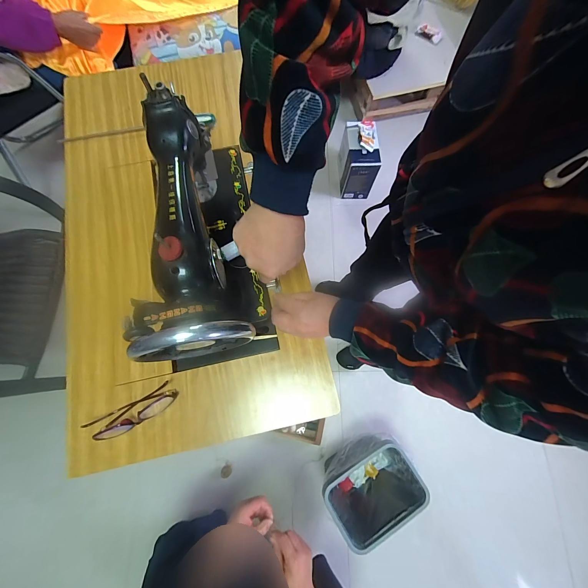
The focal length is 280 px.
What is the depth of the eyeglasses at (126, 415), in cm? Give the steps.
Opposite edges: (92, 435), (177, 390)
Actual size ≈ 14.9 cm
Apparent size = √((177 - 92)² + (435 - 390)²) = 96 px
Depth = focal length · actual size / apparent size = 280 · 14.9 / 96 = 43.5 cm
